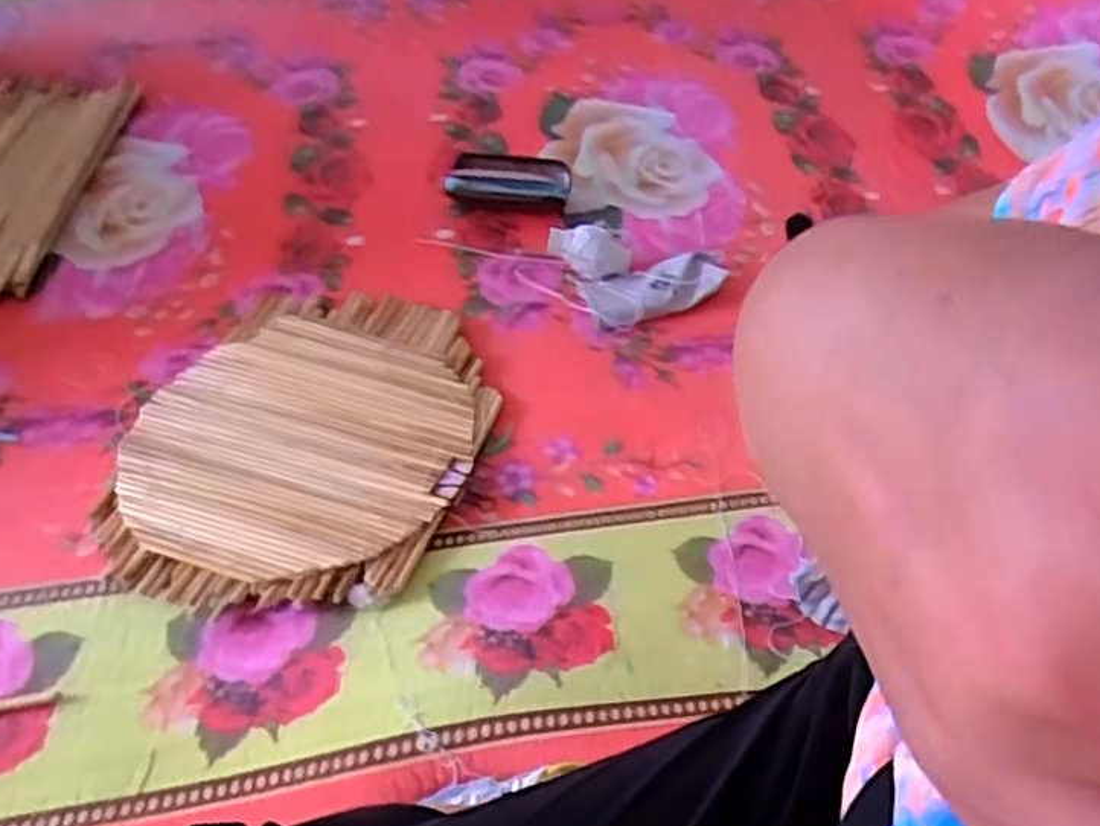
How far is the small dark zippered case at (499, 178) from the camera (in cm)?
112.7
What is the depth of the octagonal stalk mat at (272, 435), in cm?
90.9
